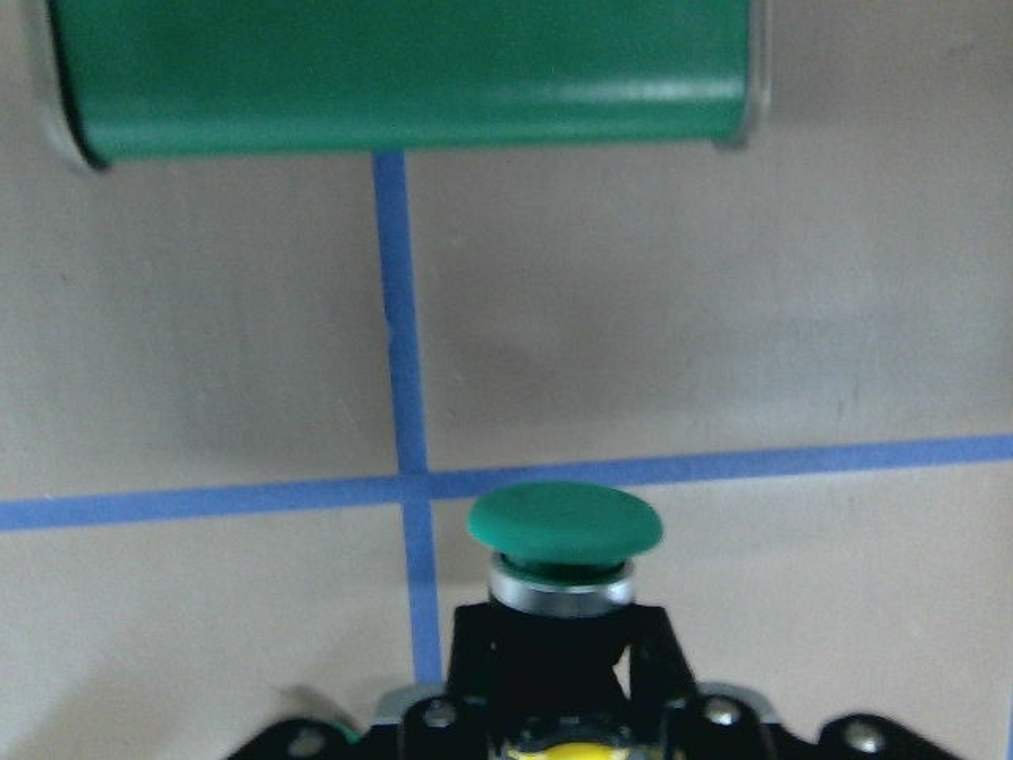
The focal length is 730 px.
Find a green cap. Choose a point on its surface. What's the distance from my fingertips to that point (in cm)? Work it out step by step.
Where the fingertips would meet: pixel (567, 646), depth ≈ 16.0 cm
Green cap: pixel (543, 523), depth ≈ 15.8 cm
Forward = object depth − fingertip depth = 15.8 − 16.0 = -0.2 cm
Right of the fingertips ≈ -0.5 cm
Down from the fingertips ≈ -2.7 cm
Straight-line distance = √(forward² + right² + down²) = √((-0.2)² + (-0.5)² + (-2.7)²) = 2.8 cm
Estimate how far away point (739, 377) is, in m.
0.255
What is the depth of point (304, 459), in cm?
24.2
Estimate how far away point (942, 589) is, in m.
0.279
